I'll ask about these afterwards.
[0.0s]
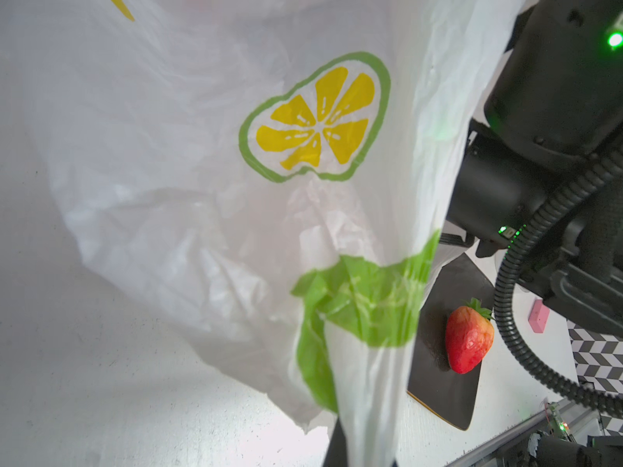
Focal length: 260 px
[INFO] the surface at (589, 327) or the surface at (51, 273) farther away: the surface at (51, 273)
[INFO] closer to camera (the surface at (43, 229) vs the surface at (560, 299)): the surface at (560, 299)
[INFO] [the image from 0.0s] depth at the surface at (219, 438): 20.4 cm
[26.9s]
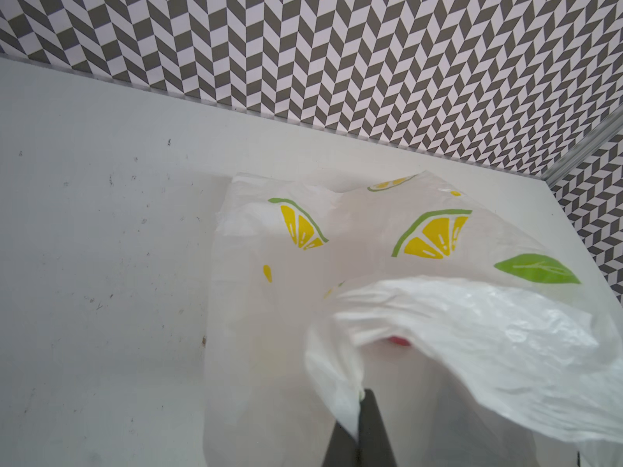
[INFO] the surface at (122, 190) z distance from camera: 36.0 cm
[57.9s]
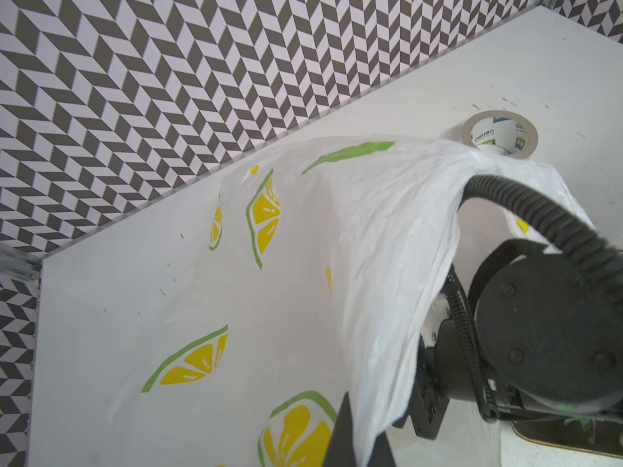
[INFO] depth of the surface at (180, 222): 48.6 cm
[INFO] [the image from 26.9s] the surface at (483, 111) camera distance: 53.9 cm
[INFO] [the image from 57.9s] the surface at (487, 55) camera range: 52.1 cm
